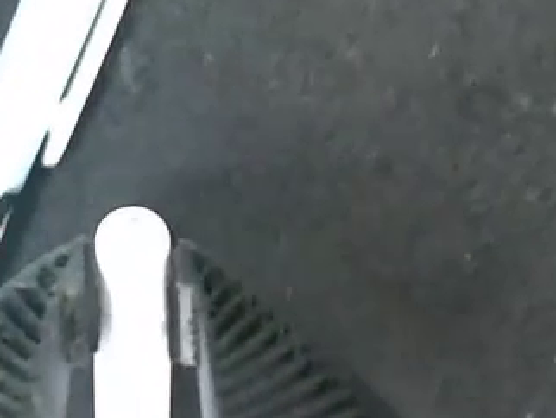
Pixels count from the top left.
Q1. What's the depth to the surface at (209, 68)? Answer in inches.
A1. 5.1 inches

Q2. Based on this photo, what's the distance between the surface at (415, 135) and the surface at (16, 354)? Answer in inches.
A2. 3.0 inches

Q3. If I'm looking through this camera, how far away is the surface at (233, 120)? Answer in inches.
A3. 5.2 inches

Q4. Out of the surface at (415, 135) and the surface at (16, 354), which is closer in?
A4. the surface at (16, 354)

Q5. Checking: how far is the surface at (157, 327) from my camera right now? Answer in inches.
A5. 4.9 inches

